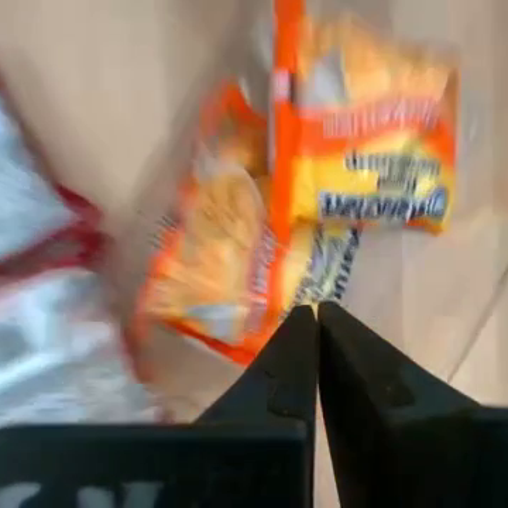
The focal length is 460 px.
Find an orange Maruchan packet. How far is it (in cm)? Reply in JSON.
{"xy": [366, 89], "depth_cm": 21.2}
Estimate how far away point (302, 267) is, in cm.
23.5
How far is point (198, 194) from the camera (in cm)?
22.7
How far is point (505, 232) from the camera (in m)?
0.304
